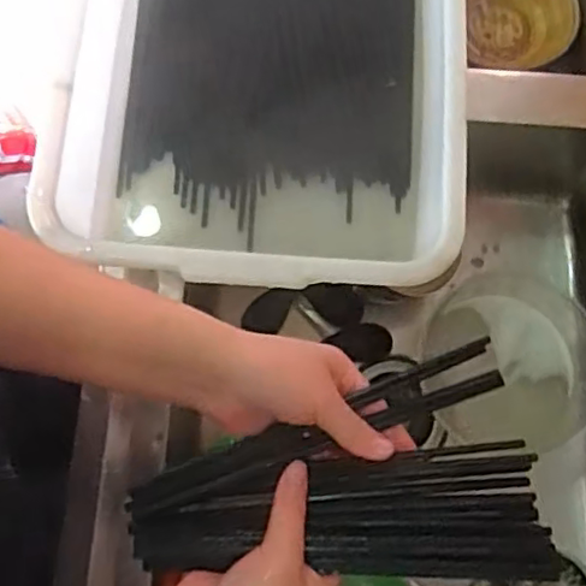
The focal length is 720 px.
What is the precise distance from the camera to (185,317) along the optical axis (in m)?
0.41

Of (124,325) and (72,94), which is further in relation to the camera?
(72,94)

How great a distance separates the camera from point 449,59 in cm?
55.8

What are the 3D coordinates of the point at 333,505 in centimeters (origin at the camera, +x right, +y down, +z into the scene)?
(2.5, 12.2, 43.8)

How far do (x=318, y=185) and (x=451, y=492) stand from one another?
274 millimetres

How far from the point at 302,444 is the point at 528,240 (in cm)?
44.6

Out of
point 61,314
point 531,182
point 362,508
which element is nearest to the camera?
point 61,314

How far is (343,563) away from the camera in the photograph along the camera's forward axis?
42.7cm

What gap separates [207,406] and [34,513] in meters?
0.22

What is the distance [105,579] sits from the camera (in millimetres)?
621

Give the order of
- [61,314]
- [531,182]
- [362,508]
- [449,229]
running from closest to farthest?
[61,314] < [362,508] < [449,229] < [531,182]

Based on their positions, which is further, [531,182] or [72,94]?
[531,182]

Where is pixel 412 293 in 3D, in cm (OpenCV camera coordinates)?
(10.9, -0.2, 65.7)

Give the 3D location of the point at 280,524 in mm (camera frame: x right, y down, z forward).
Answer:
(-6, 128, 427)

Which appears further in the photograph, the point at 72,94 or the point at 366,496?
the point at 72,94

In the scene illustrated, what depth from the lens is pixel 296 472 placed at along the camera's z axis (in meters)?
0.44

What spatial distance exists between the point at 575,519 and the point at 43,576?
1.633 ft

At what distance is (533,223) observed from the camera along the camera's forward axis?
0.77 meters

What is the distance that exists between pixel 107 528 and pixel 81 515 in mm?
53

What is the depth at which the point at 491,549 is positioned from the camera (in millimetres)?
417

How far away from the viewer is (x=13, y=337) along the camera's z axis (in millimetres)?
388

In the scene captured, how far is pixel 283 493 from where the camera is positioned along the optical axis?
1.429 ft

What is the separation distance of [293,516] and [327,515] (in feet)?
0.07
